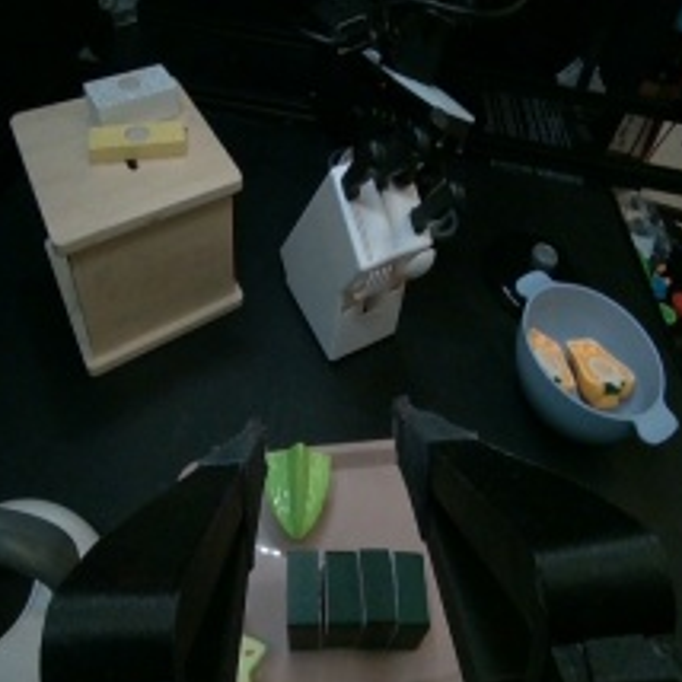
The range offset of the pink tray near (396, 674) beyond pixel (543, 667) is 28.9 centimetres.
The distance from the camera to pixel (157, 221) is 41.9 centimetres.
As for pixel (20, 447) and pixel (546, 307), the farther away is pixel (546, 307).
distance from pixel (578, 438) to the pink tray near (396, 674) is roughly 24.2 centimetres
Measured from the camera, pixel (301, 189) sits behind pixel (141, 348) by 18.1 centimetres.
Seen from the camera, pixel (578, 438) lies at a depth of 46.8 centimetres.
